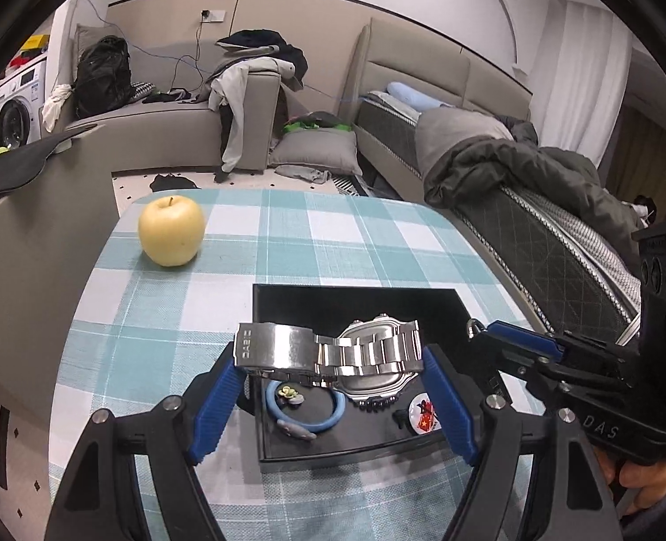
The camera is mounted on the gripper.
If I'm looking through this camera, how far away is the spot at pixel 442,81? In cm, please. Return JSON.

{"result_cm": 154.9}

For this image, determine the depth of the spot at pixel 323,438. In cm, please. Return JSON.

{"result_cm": 17.5}

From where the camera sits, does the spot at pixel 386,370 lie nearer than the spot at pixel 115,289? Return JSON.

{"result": true}

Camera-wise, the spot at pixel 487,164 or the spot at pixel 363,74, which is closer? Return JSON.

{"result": "spot at pixel 487,164"}

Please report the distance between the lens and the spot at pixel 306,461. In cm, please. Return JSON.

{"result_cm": 10.9}

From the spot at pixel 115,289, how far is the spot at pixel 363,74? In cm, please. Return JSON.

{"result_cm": 182.0}

